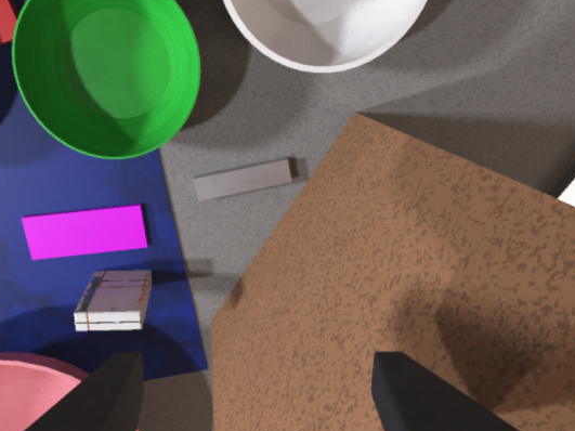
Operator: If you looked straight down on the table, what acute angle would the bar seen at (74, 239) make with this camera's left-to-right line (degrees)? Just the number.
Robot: 4
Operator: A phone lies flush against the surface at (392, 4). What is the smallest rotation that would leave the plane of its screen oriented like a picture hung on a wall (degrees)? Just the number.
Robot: 30
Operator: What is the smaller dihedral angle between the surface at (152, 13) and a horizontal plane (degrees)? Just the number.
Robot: 44
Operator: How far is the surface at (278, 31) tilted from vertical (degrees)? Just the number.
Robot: 46
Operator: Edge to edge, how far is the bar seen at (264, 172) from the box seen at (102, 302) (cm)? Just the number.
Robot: 6.0
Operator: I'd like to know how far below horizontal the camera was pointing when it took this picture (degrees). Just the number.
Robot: 70
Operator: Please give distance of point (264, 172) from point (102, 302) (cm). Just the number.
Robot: 12.6
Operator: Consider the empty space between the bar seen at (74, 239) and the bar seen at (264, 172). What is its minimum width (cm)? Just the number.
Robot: 3.7
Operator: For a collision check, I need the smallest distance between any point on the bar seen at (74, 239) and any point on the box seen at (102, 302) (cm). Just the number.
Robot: 1.4
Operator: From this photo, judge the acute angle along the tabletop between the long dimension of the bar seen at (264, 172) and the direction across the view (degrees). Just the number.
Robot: 9
